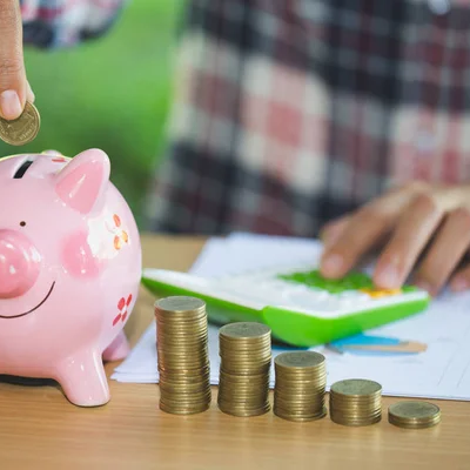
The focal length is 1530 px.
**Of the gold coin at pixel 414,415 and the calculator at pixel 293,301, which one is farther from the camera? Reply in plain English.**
The more distant is the calculator.

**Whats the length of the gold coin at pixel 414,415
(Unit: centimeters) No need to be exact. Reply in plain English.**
About 2 cm.

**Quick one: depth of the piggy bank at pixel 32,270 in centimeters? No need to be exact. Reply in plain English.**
About 59 cm.

